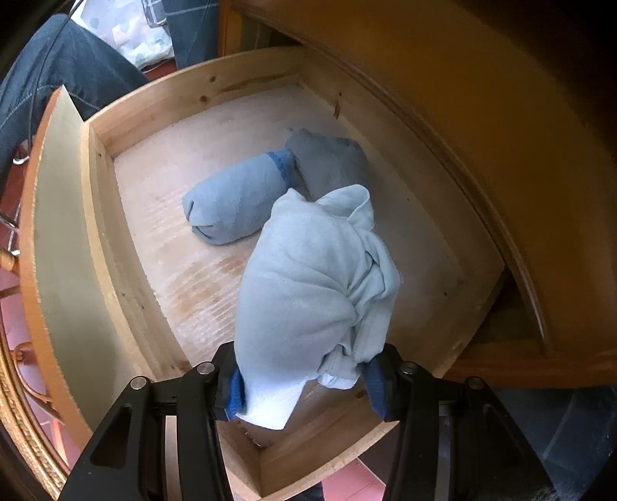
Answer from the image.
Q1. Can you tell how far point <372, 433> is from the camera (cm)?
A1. I'd estimate 12.2 centimetres.

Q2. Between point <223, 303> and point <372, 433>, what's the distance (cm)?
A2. That's roughly 14.7 centimetres.

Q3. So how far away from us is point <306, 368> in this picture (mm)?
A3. It's 80 millimetres away.

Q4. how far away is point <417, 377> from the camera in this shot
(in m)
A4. Looks like 0.072 metres.

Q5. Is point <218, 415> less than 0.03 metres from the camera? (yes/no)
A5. No.

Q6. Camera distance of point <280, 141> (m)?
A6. Approximately 0.228 metres.

